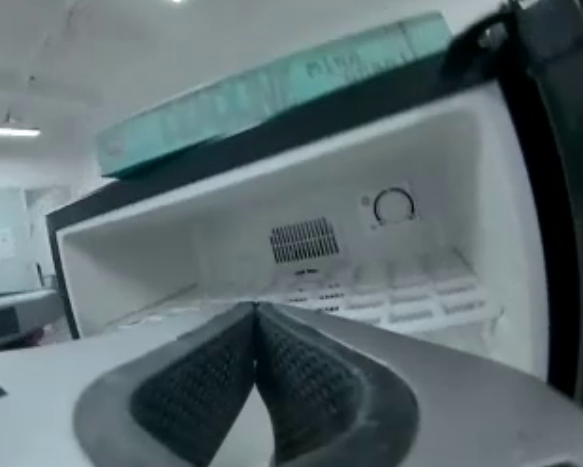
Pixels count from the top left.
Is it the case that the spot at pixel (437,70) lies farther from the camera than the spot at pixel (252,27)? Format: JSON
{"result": false}
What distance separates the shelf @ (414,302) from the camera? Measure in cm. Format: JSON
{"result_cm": 21.3}
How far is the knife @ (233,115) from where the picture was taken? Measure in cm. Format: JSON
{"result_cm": null}
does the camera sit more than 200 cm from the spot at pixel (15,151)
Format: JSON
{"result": true}
